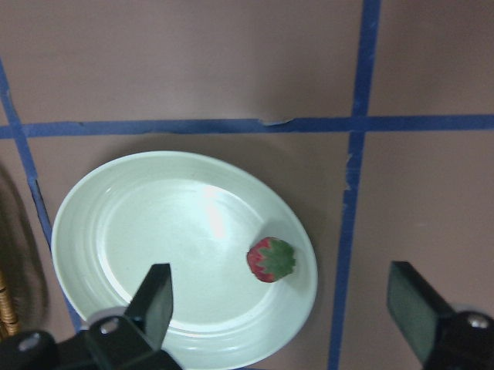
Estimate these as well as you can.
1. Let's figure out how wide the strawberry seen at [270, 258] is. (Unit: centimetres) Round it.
3 cm
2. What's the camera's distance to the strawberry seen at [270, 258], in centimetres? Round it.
25 cm
